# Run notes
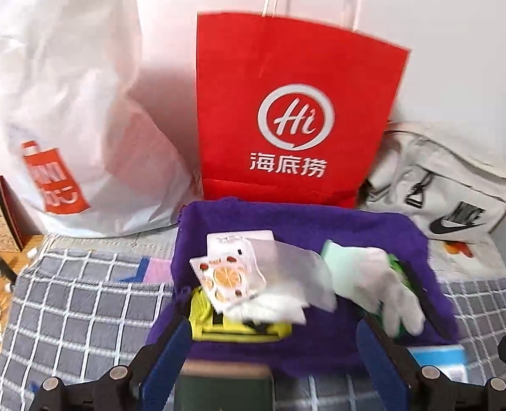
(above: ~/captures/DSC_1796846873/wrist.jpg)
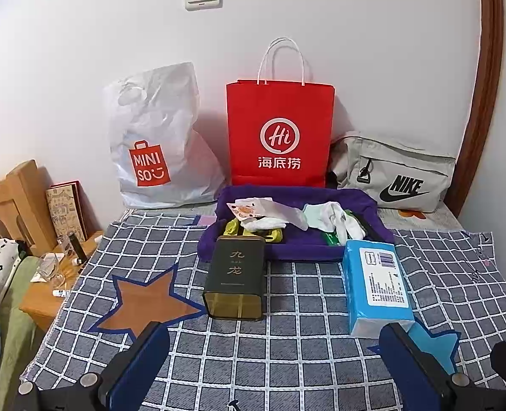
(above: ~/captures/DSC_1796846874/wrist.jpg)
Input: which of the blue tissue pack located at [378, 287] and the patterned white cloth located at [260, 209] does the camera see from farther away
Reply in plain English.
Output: The patterned white cloth is further away.
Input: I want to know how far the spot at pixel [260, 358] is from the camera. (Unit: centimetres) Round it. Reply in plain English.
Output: Close to 29 centimetres.
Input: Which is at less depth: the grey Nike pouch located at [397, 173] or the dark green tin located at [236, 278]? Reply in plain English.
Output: Should be the dark green tin.
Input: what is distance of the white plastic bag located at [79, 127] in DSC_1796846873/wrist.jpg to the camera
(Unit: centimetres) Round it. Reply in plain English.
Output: 19 centimetres from the camera.
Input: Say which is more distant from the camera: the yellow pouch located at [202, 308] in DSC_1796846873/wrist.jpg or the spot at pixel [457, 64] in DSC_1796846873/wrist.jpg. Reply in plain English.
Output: The spot at pixel [457, 64] in DSC_1796846873/wrist.jpg is further away.
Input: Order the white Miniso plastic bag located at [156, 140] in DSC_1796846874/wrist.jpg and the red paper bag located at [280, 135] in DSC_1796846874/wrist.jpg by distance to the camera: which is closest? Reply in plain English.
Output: I'd say the white Miniso plastic bag.
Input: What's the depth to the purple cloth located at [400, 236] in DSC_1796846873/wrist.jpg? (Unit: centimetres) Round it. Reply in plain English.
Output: Approximately 34 centimetres.
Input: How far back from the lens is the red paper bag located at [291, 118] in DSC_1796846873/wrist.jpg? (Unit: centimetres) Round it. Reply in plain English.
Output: Maybe 28 centimetres.
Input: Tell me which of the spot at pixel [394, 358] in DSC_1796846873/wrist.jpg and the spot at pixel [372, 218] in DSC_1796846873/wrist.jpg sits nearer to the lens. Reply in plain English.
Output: The nearer one is the spot at pixel [394, 358] in DSC_1796846873/wrist.jpg.
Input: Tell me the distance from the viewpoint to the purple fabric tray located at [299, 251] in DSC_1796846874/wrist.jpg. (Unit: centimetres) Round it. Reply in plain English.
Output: The camera is 43 centimetres from the purple fabric tray located at [299, 251] in DSC_1796846874/wrist.jpg.
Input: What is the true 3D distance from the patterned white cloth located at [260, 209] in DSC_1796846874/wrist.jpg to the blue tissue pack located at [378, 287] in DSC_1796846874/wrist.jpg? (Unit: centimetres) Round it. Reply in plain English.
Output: Approximately 26 centimetres.
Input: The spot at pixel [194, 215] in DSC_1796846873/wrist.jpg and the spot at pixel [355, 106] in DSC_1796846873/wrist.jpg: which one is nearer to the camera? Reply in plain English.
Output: The spot at pixel [355, 106] in DSC_1796846873/wrist.jpg is closer to the camera.
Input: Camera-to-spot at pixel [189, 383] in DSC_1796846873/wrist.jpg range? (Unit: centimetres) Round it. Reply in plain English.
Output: The depth is 16 centimetres.
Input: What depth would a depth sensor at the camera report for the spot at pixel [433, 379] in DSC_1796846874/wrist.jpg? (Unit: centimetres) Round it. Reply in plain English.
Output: It's about 5 centimetres away.
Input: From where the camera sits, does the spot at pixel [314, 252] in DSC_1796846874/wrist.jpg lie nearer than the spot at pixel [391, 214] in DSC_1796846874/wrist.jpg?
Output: Yes
